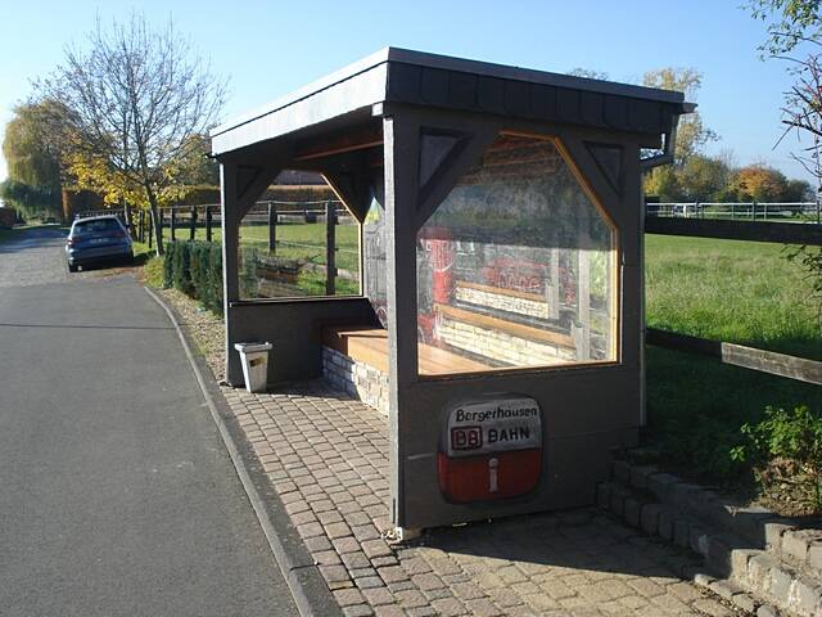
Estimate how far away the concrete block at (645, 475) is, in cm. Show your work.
Endpoints: (630, 475), (656, 475)
True size ≈ 15.4 cm
Size in pixels = 656 - 630 = 26 px
Focal length ≈ 860 px
Distance from the camera = focal length * true size / size in pixels = 860 * 15.4 / 26 = 509.4 cm
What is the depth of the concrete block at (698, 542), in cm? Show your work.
Endpoints: (691, 524), (704, 556)
True size ≈ 18.2 cm
Size in pixels = sqrt((704 - 691)^2 + (556 - 524)^2) = 35 px
Distance from the camera = focal length * true size / size in pixels = 860 * 18.2 / 35 = 447.2 cm
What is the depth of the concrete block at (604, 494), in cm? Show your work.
Endpoints: (605, 482), (604, 509)
True size ≈ 17.1 cm
Size in pixels = sqrt((605 - 604)^2 + (509 - 482)^2) = 27 px
Distance from the camera = focal length * true size / size in pixels = 860 * 17.1 / 27 = 544.7 cm
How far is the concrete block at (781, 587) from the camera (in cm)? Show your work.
Endpoints: (781, 568), (781, 606)
True size ≈ 17.0 cm
Size in pixels = 606 - 568 = 38 px
Distance from the camera = focal length * true size / size in pixels = 860 * 17.0 / 38 = 384.7 cm
